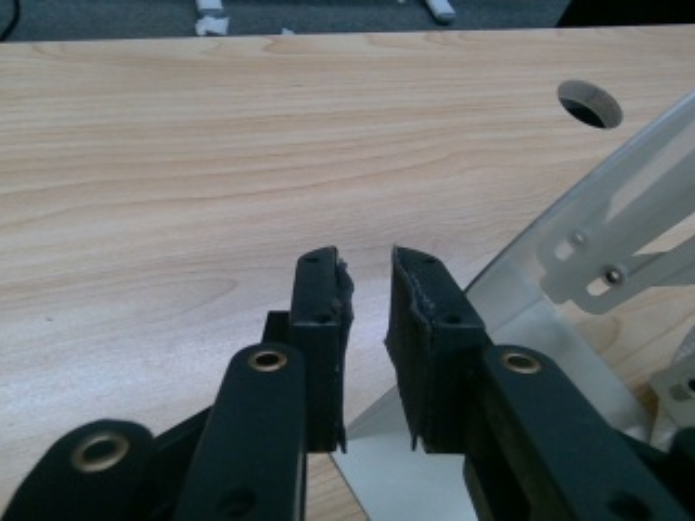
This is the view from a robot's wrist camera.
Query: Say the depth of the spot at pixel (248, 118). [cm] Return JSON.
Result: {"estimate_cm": 26}
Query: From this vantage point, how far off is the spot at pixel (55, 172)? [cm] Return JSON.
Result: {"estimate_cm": 22}
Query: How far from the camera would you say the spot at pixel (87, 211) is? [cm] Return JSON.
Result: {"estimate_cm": 21}
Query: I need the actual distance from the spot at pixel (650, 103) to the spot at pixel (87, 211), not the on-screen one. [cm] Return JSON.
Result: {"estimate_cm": 39}
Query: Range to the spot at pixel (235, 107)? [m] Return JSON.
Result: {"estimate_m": 0.27}
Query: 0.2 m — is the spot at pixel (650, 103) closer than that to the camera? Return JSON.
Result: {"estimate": false}
